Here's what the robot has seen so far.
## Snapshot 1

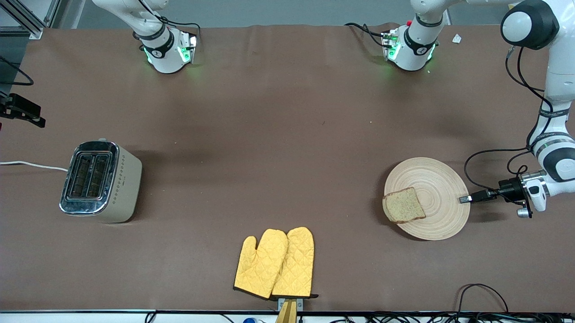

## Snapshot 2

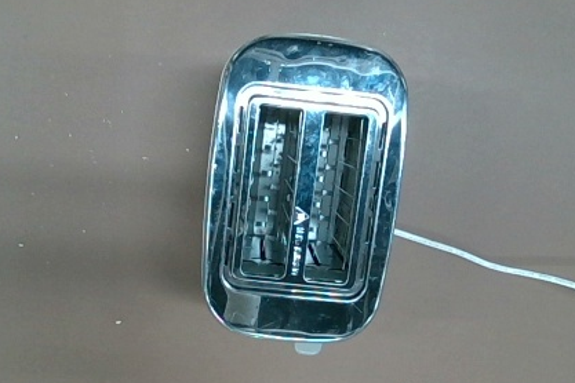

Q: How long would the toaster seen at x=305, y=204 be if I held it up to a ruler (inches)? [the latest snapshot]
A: close to 9.6 inches
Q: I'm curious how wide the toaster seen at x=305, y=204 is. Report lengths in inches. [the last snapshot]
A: About 6.0 inches.
